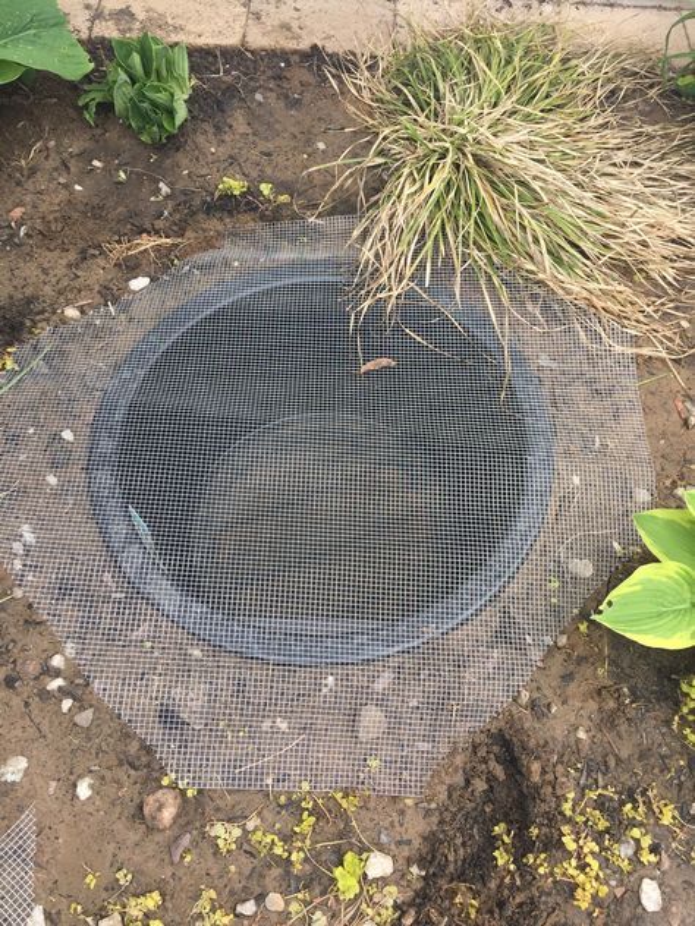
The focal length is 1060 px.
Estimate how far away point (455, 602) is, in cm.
109.0
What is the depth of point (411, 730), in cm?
103.9
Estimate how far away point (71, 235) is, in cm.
127.9
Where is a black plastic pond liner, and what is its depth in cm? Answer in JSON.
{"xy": [318, 468], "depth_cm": 116.2}
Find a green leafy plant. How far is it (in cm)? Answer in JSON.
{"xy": [144, 87], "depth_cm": 127.5}
